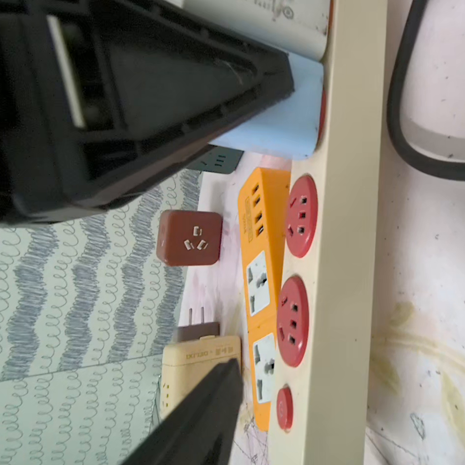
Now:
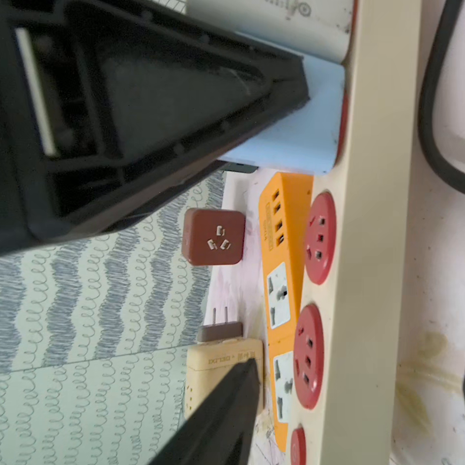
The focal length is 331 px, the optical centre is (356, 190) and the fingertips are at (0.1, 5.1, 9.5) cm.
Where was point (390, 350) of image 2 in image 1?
[366, 318]
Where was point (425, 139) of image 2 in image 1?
[393, 129]
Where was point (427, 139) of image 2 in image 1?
[395, 128]
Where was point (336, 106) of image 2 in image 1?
[317, 98]
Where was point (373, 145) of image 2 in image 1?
[347, 131]
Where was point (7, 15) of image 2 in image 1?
[41, 4]
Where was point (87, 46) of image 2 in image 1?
[100, 35]
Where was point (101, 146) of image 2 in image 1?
[117, 123]
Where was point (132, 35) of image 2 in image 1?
[140, 27]
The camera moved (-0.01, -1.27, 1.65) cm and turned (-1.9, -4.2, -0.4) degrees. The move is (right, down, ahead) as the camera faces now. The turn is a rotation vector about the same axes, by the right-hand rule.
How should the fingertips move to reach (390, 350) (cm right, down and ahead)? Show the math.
Match in image 1: (366, 318)
Lens distortion: small
Corrected for the turn = (366, 318) rotated by (1.9, 4.2, 0.4) degrees = (389, 306)
Disparity in y = 306 - 350 = -44 px
Pixels from centre = 306 - 190 = 116 px
Depth = (focal length * move down - pixels from centre * move ahead) / disparity = (331 * (-1.27) - 116 * 1.65) / (-44) = (-420.37 - 191.4) / (-44) = -611.77 / (-44) = 13.9 cm
Right of the camera ~ 1.4 cm
Down from the camera ~ 6.3 cm
From the fingertips = (right, down, depth) - fingertips = (1.4, 6.3, 13.9) - (0.1, 5.1, 9.5) = (1.3, 1.2, 4.4) cm
Between the fingers? no
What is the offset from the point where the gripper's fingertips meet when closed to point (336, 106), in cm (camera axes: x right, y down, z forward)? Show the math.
Match in image 1: (317, 98)
Lens distortion: small, but non-square pixels can throw off triangulation
Depth ~ 13.4 cm
Right of the camera ~ -0.8 cm
Down from the camera ~ -3.2 cm
From the fingertips = (right, down, depth) - fingertips = (-0.8, -3.2, 13.4) - (0.1, 5.1, 9.5) = (-0.9, -8.3, 3.9) cm
Between the fingers? no
